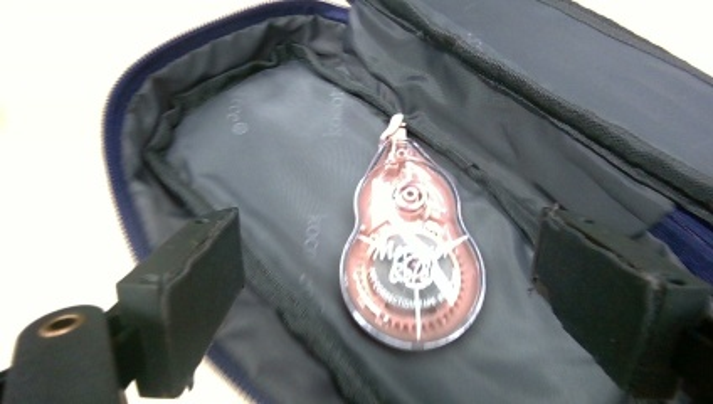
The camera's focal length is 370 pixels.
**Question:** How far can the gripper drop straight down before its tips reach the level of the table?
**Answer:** About 3.8 cm.

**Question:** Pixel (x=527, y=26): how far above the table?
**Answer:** About 1.8 cm.

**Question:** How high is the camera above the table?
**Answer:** About 14.5 cm.

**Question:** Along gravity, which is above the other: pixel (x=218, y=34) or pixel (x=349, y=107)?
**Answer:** Pixel (x=218, y=34).

